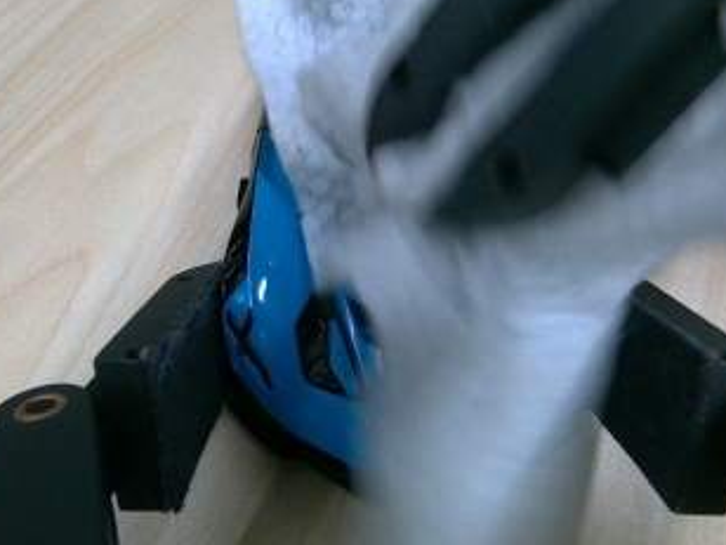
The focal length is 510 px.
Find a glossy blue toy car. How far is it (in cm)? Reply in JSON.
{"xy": [302, 350], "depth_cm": 7.9}
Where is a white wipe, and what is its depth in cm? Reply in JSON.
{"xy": [493, 303], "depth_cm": 6.3}
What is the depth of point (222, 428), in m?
0.099
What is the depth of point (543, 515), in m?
0.086
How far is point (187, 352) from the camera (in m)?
0.069
